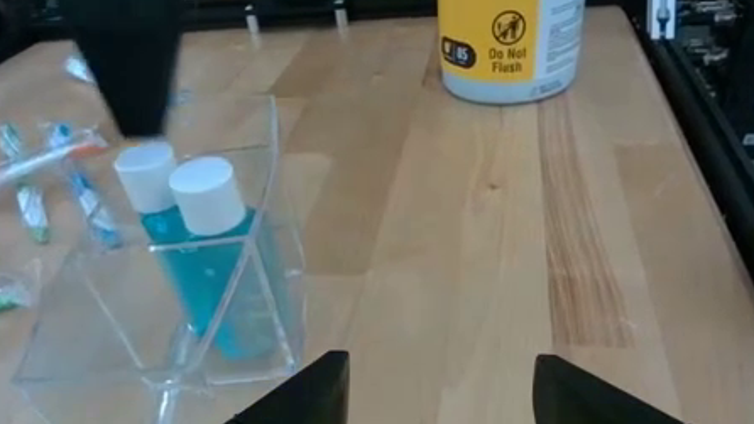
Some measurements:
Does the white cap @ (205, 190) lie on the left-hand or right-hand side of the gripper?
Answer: Left, no doubt.
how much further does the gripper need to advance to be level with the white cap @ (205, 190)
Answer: Still 104 millimetres.
